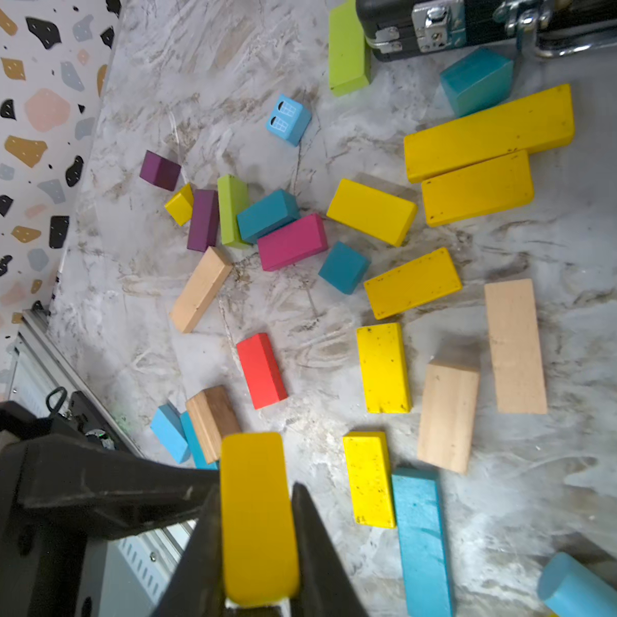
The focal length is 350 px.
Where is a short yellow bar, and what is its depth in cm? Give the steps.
Pixel: (261, 573)
Edge pixels: (221, 522), (292, 516)
Apparent span = √((292 − 221)² + (522 − 516)²) = 71 px
True span ≈ 1.4 cm
Depth = focal length × true span / apparent span = 350 × 1.4 / 71 = 6.9 cm
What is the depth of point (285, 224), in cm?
30.3
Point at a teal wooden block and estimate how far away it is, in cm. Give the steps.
Pixel: (477, 80)
Edge pixels: (467, 55), (493, 106)
Apparent span = √((493 − 467)² + (106 − 55)²) = 57 px
True span ≈ 3.5 cm
Depth = focal length × true span / apparent span = 350 × 3.5 / 57 = 21.5 cm
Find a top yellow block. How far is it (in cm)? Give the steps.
Pixel: (532, 125)
Edge pixels: (483, 110), (495, 157)
Apparent span = √((495 − 483)² + (157 − 110)²) = 49 px
True span ≈ 2.9 cm
Depth = focal length × true span / apparent span = 350 × 2.9 / 49 = 20.7 cm
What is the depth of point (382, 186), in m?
0.268
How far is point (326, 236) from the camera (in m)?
0.292
